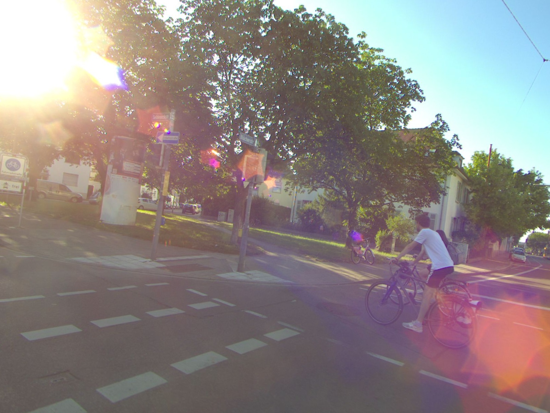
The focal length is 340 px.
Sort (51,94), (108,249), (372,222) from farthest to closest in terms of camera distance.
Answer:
1. (372,222)
2. (51,94)
3. (108,249)

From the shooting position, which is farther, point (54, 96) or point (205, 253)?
point (54, 96)

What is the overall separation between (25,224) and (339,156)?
1199cm

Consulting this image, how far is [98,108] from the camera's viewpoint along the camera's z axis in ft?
53.1

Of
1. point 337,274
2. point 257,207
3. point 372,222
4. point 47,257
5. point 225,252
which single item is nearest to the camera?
point 47,257

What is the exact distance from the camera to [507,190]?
36798 millimetres

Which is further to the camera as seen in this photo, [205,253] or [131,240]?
[131,240]

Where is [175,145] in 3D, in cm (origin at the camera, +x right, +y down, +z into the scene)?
(-245, -146, 866)

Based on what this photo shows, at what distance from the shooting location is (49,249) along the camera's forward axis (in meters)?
9.10

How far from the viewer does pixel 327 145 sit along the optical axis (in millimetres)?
10685

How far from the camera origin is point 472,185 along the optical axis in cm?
3213

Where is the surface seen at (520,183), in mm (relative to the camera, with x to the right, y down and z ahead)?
(28438, -2535, 37625)

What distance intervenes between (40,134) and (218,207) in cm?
2376

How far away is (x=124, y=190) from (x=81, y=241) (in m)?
4.14

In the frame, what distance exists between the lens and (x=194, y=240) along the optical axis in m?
14.2

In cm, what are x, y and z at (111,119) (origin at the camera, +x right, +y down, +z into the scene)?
(-821, -423, 1788)

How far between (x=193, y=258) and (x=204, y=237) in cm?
635

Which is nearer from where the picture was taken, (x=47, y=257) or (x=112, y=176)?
(x=47, y=257)

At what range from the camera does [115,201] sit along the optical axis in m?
14.5

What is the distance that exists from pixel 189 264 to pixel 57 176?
44.3 metres

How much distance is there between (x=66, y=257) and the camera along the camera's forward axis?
832cm

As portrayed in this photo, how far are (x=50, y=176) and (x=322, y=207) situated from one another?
34900 mm

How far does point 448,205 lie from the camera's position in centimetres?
2913
